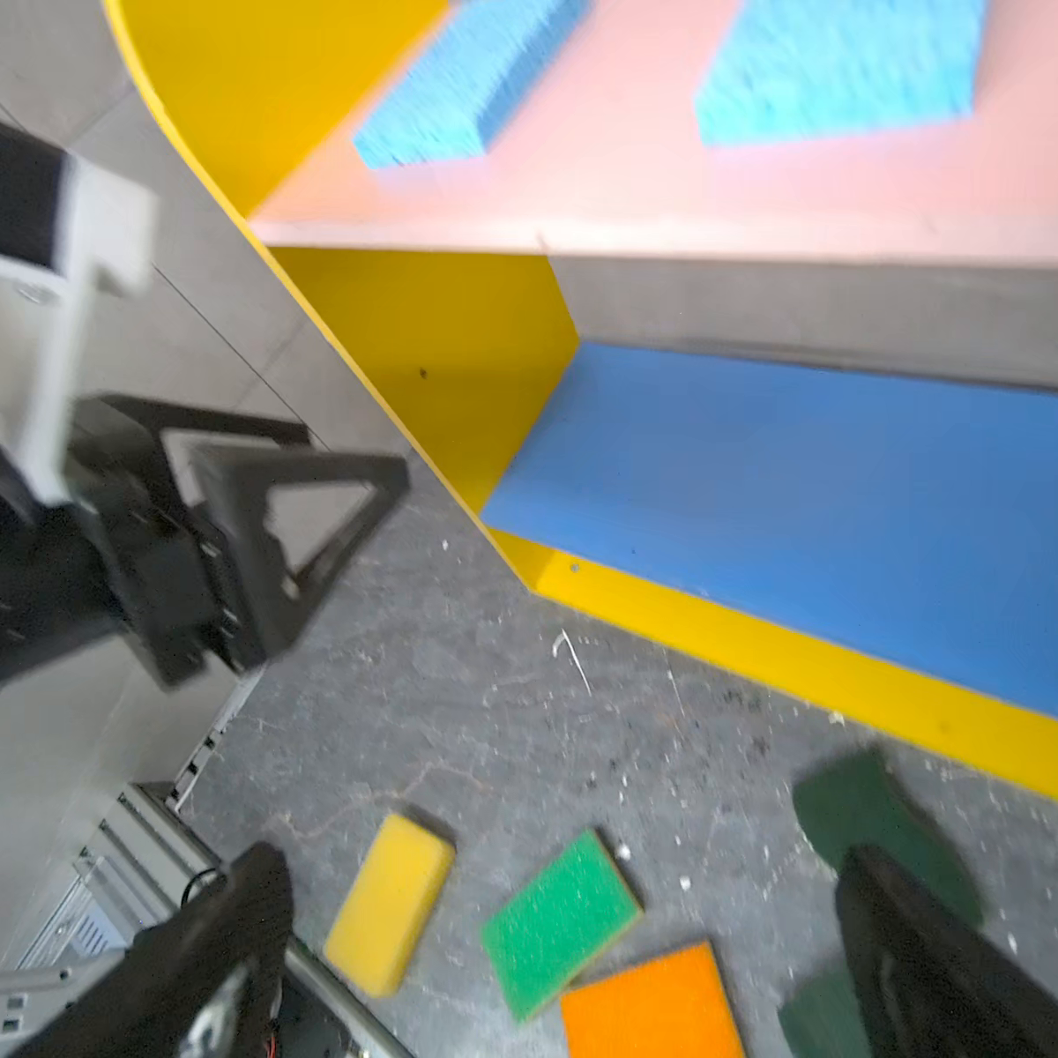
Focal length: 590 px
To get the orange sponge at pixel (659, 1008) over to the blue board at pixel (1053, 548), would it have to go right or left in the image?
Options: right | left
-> right
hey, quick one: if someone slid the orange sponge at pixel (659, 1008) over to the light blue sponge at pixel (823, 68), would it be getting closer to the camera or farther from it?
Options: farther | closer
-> closer
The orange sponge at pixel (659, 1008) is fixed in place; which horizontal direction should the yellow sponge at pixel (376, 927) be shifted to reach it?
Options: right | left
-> right
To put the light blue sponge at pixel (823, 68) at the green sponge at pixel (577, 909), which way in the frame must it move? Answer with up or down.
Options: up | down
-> down
